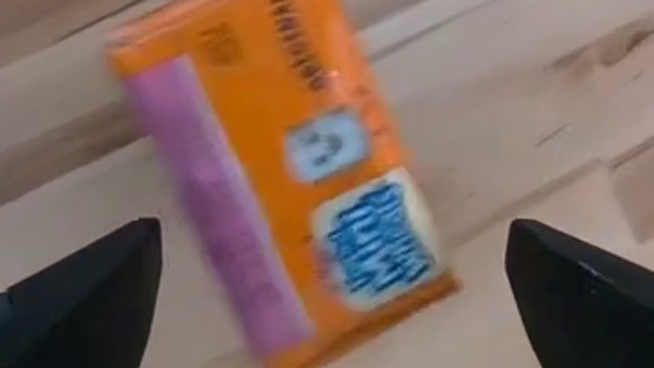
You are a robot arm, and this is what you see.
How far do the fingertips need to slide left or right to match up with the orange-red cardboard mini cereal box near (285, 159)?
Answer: 1.1cm to the left
